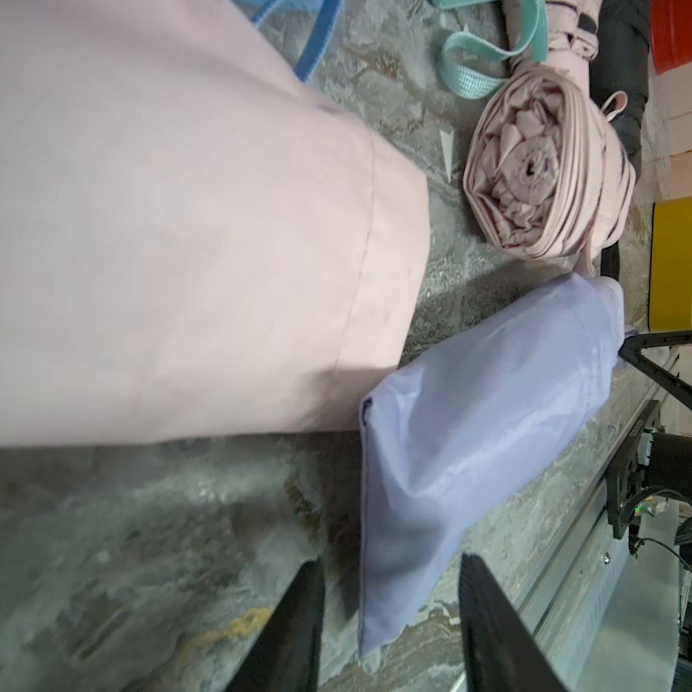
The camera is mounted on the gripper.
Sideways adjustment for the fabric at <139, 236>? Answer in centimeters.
I'd say 3.6cm left.
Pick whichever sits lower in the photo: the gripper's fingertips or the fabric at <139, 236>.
The gripper's fingertips are lower in the photo.
